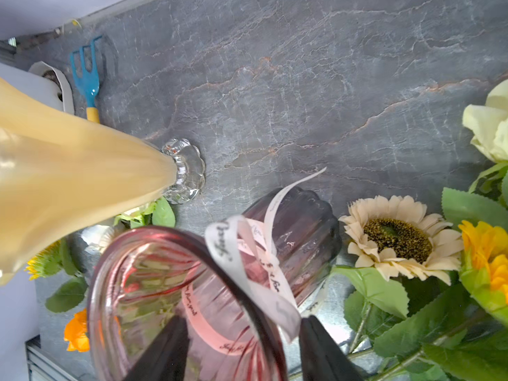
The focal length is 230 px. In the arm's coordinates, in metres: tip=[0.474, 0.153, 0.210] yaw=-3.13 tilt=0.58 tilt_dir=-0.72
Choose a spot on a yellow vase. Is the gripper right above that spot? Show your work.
Yellow vase: pixel (22, 173)
Going straight down, the gripper lands at: (316, 230)
Offset right in the picture ~ -0.137 m
Offset up in the picture ~ 0.058 m
Picture right, in the arm's axes = (cos(yaw), sin(yaw)) = (cos(-3.13), sin(-3.13)) = (-1.000, -0.012)
Picture up, in the arm's axes = (-sin(yaw), cos(yaw)) = (0.012, -1.000)
Move = offset right * picture right + offset up * picture up = -0.137 * (-1.000, -0.012) + 0.058 * (0.012, -1.000) = (0.138, -0.056) m
New position = tip + move = (0.474, 0.153) + (0.138, -0.056) = (0.612, 0.097) m
Length of the move = sqrt(0.138**2 + (-0.056)**2) = 0.149 m
Lined up (within 0.02 m)? 0.149 >= 0.02, so no
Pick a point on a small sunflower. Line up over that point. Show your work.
Small sunflower: pixel (403, 241)
Going straight down, the gripper lands at: (316, 230)
Offset right in the picture ~ 0.076 m
Offset up in the picture ~ 0.008 m, after correcting for the viewing angle (in raw pixels, the point is below the landing spot)
Picture right, in the arm's axes = (cos(yaw), sin(yaw)) = (cos(-3.13), sin(-3.13)) = (-1.000, -0.012)
Picture up, in the arm's axes = (-sin(yaw), cos(yaw)) = (0.012, -1.000)
Move = offset right * picture right + offset up * picture up = 0.076 * (-1.000, -0.012) + 0.008 * (0.012, -1.000) = (-0.076, -0.009) m
New position = tip + move = (0.474, 0.153) + (-0.076, -0.009) = (0.398, 0.144) m
Length of the move = sqrt((-0.076)**2 + (-0.009)**2) = 0.077 m
Lined up before moving (within 0.02 m)? 0.077 >= 0.02, so no
